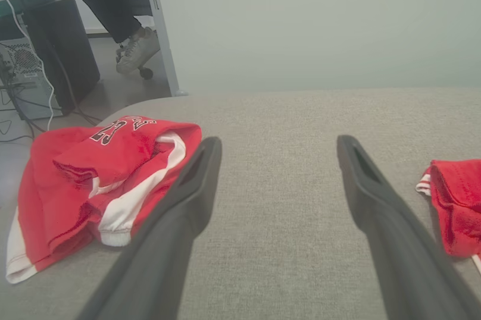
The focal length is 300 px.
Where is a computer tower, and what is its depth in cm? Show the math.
Pixel: (49, 20)
Edge pixels: (25, 10), (60, 114)
Span in pixels = sqrt((60 - 25)^2 + (114 - 10)^2) = 110 px
Physical span: about 43.7 cm
Distance = focal length * physical span / span in pixels = 300 * 43.7 / 110 = 119.2 cm
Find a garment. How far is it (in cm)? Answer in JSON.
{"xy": [102, 171], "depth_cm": 24.3}
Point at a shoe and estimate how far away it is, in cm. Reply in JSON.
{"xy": [142, 47], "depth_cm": 163.7}
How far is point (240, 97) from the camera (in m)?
0.497
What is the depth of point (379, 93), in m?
0.474
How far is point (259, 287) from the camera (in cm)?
20.4
